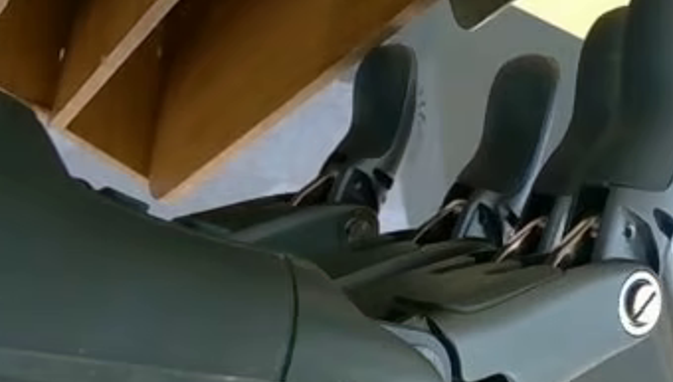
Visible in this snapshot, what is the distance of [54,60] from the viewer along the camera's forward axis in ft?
0.798

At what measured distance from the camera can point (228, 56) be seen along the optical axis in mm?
226

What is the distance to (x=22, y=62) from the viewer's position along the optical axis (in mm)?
238

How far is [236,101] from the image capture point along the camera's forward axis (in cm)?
21.8

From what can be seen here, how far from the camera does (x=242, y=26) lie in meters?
0.222

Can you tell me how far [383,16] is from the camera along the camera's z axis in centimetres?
17.1

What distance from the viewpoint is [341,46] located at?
0.599 feet
